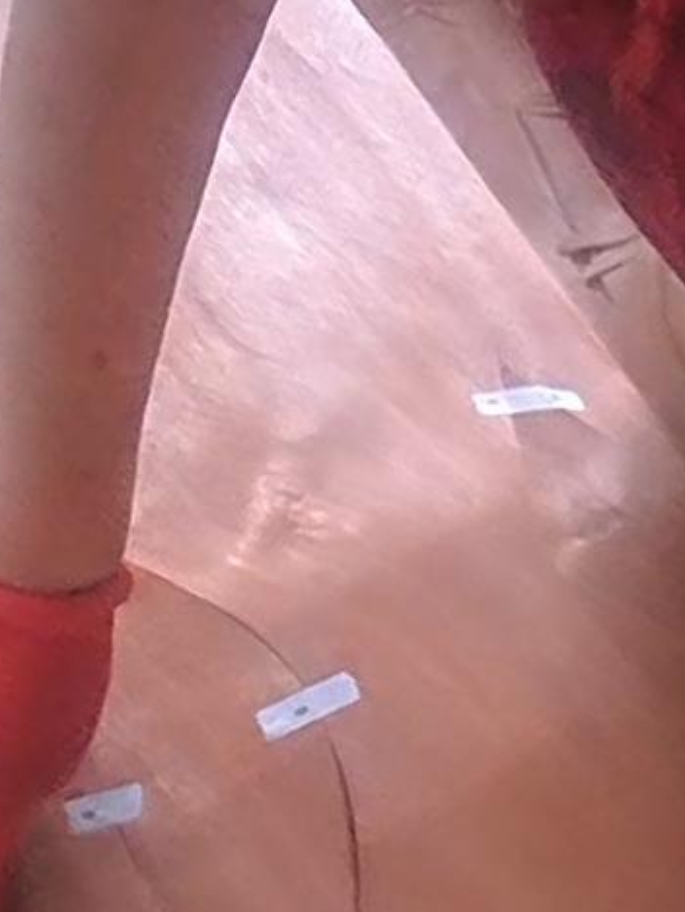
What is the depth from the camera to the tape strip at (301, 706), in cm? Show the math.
Edge pixels: (259, 730), (358, 683)
Real size parallel to the image plane: about 4.5 cm
Size in the image = sqrt((358 - 259)^2 + (730 - 683)^2) = 110 px
Focal length: about 1120 px
Distance from the camera = focal length * real size / size in the image = 1120 * 4.5 / 110 = 45.8 cm
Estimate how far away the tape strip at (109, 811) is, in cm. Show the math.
Edge pixels: (66, 820), (144, 799)
Real size parallel to the image plane: about 3.2 cm
Size in the image = sqrt((144 - 66)^2 + (820 - 799)^2) = 81 px
Distance from the camera = focal length * real size / size in the image = 1120 * 3.2 / 81 = 44.2 cm
